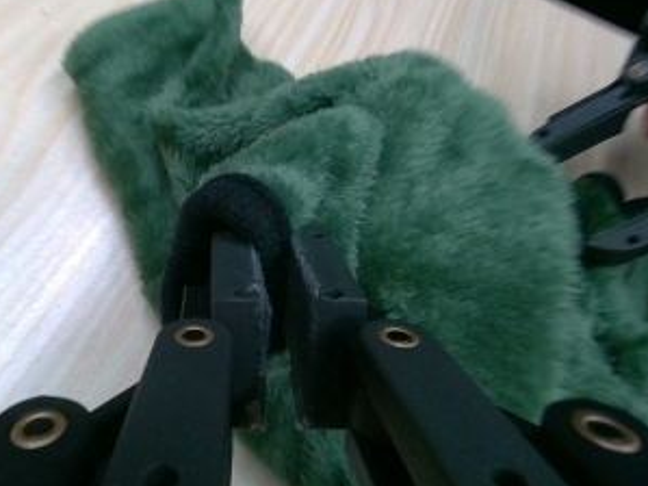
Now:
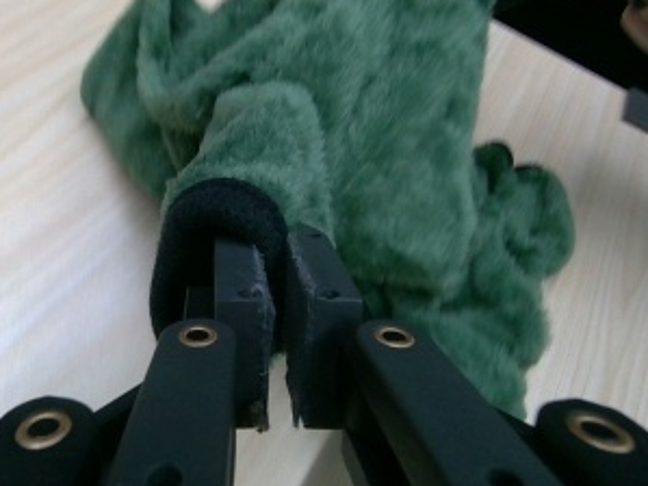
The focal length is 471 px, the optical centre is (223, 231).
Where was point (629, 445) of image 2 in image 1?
on the gripper
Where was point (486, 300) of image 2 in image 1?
hidden
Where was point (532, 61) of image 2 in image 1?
[539, 14]
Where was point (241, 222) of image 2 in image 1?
moved
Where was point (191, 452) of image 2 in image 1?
on the gripper
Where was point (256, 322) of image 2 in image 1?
on the gripper
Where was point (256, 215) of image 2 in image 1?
moved
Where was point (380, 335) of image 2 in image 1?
on the gripper
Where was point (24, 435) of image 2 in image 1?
on the gripper
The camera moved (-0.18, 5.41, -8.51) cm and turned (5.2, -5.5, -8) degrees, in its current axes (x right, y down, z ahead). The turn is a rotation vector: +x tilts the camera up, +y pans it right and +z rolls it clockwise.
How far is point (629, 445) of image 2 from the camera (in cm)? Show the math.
In image 1: it moves with the camera, so can't triangulate
Estimated depth ≈ 5.4 cm
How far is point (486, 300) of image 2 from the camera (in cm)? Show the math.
In image 1: hidden, so can't triangulate
Estimated depth ≈ 19.0 cm
